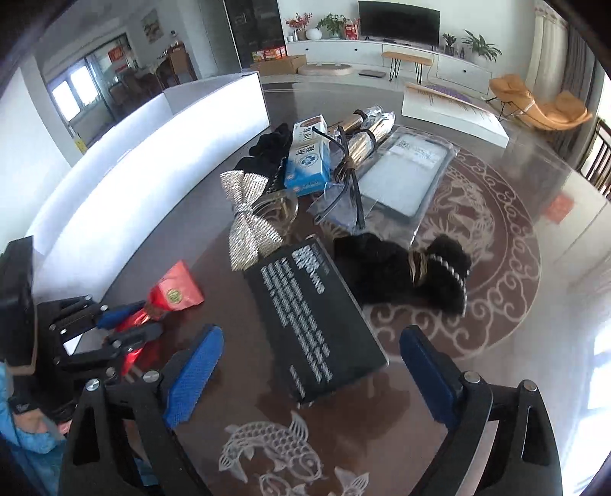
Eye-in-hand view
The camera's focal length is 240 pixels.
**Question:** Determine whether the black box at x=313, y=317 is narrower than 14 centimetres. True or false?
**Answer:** true

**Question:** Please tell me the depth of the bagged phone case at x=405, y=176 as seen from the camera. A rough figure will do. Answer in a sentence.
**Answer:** The z-distance from the camera to the bagged phone case at x=405, y=176 is 23 centimetres.

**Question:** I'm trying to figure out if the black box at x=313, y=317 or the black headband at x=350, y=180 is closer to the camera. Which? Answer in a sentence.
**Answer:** Between the black headband at x=350, y=180 and the black box at x=313, y=317, the nearer to the camera turns out to be the black box.

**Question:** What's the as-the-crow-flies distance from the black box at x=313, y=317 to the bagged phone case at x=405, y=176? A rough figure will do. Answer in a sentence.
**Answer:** As the crow flies, the black box at x=313, y=317 to the bagged phone case at x=405, y=176 is 18 centimetres.

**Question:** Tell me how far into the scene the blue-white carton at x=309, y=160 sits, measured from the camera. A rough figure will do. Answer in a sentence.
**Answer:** By my estimate, the blue-white carton at x=309, y=160 is 23 centimetres from the camera.

